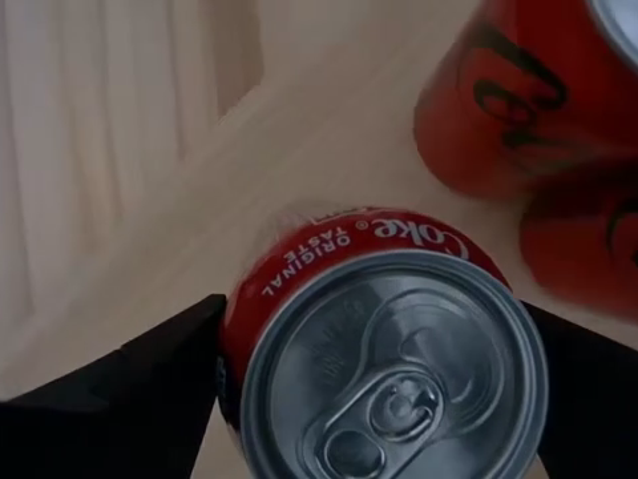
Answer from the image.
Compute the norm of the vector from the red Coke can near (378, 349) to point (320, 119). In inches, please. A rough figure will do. 6 in
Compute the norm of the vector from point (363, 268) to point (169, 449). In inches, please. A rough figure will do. 2 in
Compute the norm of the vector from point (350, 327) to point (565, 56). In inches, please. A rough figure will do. 3 in
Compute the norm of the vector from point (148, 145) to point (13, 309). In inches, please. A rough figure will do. 5 in
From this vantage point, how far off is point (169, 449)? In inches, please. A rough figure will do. 3 in
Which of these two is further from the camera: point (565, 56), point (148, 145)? point (148, 145)
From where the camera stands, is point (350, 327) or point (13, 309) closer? point (350, 327)
